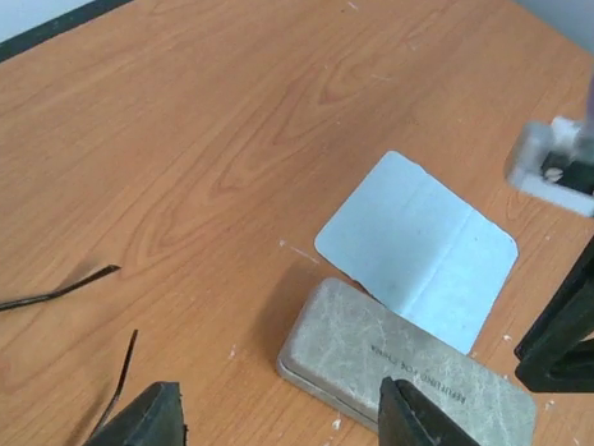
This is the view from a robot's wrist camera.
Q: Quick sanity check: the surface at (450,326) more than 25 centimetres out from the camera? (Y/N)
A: Y.
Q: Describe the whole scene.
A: A grey case with rounded corners lies on a wood-grain surface, next to a pale blue cloth with a crease in it. Dark gripper parts show along the bottom and right edges, and thin black strands reach in at the lower left.
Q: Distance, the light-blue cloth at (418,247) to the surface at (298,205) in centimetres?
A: 10.2 centimetres.
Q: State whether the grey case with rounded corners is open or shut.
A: The grey case is shut.
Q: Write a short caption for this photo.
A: Grey case and pale blue cloth on a wooden surface
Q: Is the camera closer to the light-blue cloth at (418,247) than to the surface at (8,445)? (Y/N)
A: N.
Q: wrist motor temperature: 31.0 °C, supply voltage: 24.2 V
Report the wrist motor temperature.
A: 31.0 °C
